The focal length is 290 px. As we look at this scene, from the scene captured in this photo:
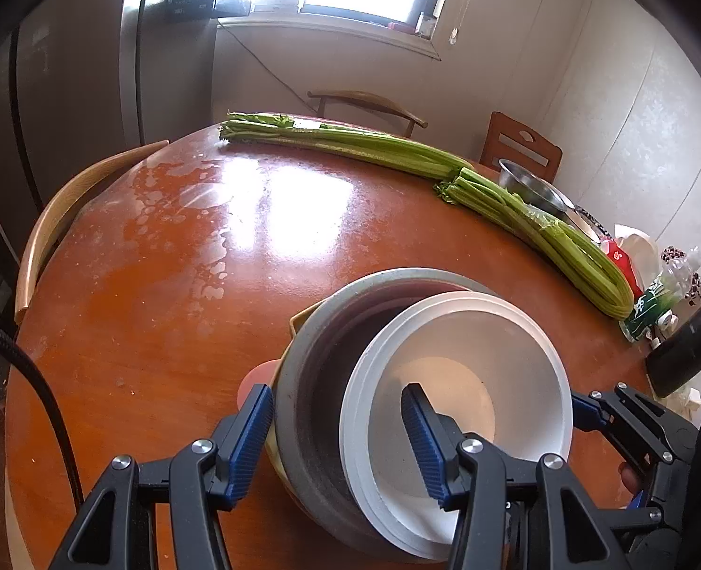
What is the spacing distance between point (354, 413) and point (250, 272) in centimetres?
17.4

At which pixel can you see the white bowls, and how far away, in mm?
(465,362), 133 mm

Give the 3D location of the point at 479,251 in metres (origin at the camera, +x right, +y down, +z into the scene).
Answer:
(0.163, -0.044, 0.340)

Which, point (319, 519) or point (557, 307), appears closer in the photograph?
point (319, 519)

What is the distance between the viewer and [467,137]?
46.35 inches

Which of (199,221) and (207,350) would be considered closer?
(207,350)

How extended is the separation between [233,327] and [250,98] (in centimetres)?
119.5

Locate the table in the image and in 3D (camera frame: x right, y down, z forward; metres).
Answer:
(154,291), at (-0.155, 0.001, 0.193)

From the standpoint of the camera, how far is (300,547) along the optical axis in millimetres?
108

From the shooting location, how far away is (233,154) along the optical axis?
0.365m

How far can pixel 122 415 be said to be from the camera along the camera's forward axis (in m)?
0.127

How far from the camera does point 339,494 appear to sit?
0.088 meters

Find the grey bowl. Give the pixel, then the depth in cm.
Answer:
[305,410], 10.5 cm

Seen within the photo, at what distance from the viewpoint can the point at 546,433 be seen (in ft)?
0.324

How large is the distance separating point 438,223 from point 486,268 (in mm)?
85

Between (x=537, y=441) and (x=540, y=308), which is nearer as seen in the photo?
(x=537, y=441)

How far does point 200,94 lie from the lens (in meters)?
0.822

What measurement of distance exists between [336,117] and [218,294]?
3.791 feet

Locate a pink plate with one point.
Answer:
(255, 379)

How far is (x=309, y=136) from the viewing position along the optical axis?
398 millimetres

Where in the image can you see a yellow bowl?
(295, 324)

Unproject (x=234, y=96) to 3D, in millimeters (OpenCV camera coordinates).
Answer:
(-473, -811, 964)
